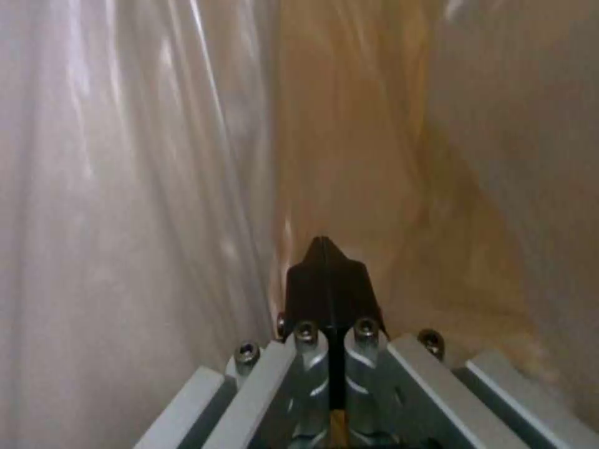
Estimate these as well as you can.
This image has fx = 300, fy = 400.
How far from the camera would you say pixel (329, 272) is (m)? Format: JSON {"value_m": 0.122}
